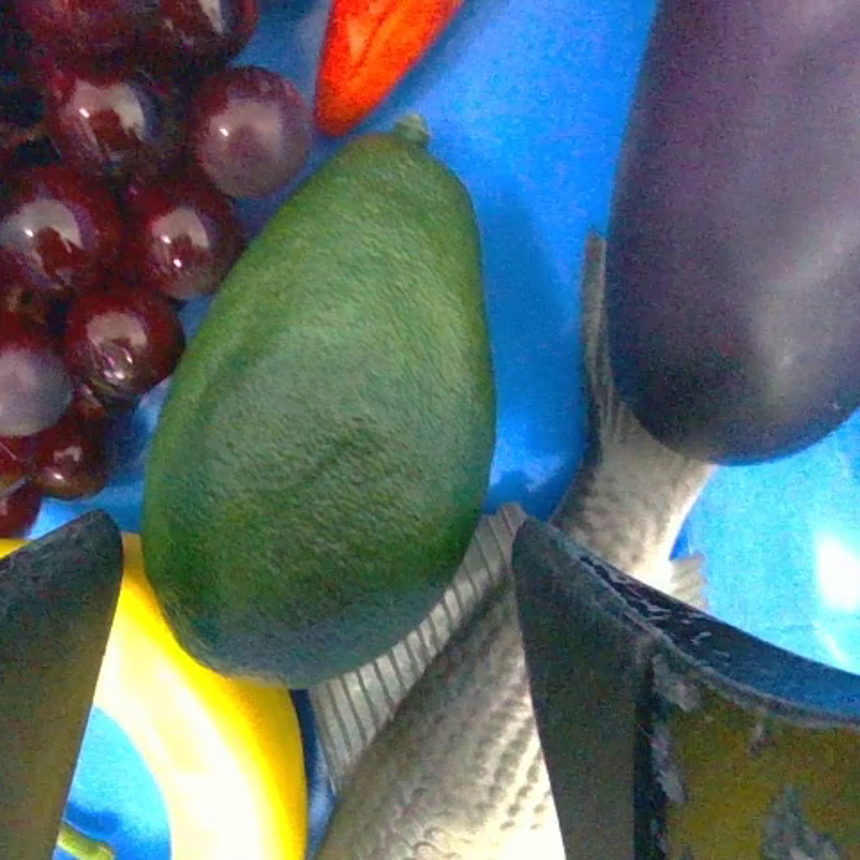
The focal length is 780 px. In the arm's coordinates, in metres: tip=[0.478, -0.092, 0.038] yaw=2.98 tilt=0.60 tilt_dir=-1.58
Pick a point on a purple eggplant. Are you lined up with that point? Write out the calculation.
Purple eggplant: pixel (819, 115)
Where the gripper would land if lowered straight down: (314, 525)
Gap right in the picture ≈ 0.070 m
Gap up in the picture ≈ 0.071 m
Picture right, in the arm's axes = (cos(yaw), sin(yaw)) = (cos(2.98), sin(2.98)) = (-0.987, 0.161)
Picture up, in the arm's axes = (-sin(yaw), cos(yaw)) = (-0.161, -0.987)
Move = gap right * picture right + gap up * picture up = 0.070 * (-0.987, 0.161) + 0.071 * (-0.161, -0.987) = (-0.081, -0.059) m
Target = tip + move = (0.478, -0.092) + (-0.081, -0.059) = (0.397, -0.151) m
Length of the move = sqrt((-0.081)^2 + (-0.059)^2) = 0.100 m
Lined up (within 0.02 m)? 0.100 >= 0.02, so no
